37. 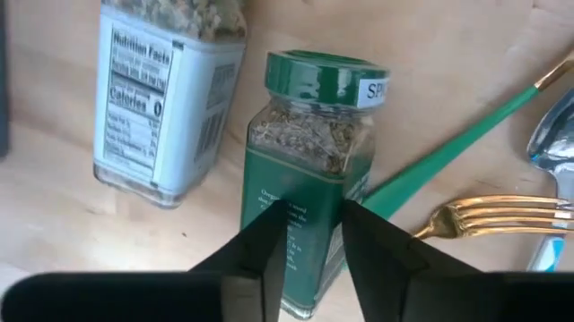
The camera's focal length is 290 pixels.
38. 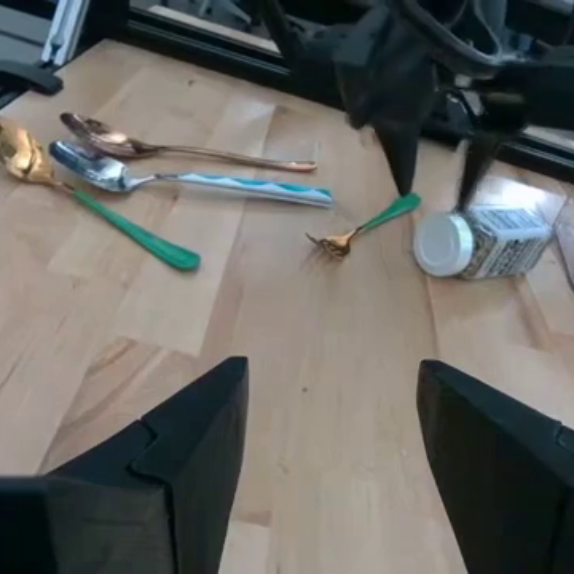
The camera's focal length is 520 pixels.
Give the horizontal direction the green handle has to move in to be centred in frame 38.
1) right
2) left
1

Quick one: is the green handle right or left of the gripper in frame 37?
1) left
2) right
2

